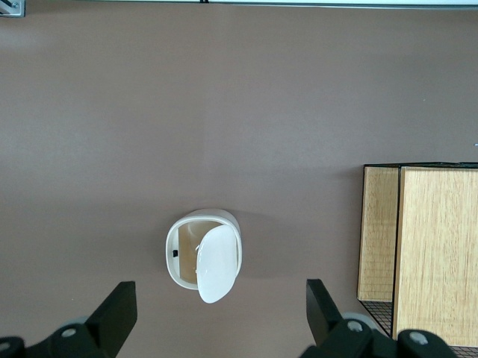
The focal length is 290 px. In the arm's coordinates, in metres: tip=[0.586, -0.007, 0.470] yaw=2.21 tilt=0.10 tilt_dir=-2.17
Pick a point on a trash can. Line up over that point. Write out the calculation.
Trash can: at (179, 257)
Spot straight below the gripper: (247, 196)
Error right in the image ~ -0.118 m
Error up in the image ~ -0.094 m
Image right, in the arm's axes = (cos(yaw), sin(yaw)) = (cos(2.21), sin(2.21)) = (-0.597, 0.803)
Image up, in the arm's axes = (-sin(yaw), cos(yaw)) = (-0.803, -0.597)
Move = error right * image right + error up * image up = -0.118 * (-0.597, 0.803) + (-0.094) * (-0.803, -0.597) = (0.146, -0.039) m
Goal = tip + move = (0.586, -0.007) + (0.146, -0.039) = (0.732, -0.046) m
Length of the move = sqrt(0.146**2 + (-0.039)**2) = 0.151 m
Lined up already (within 0.02 m)? 0.151 >= 0.02, so no
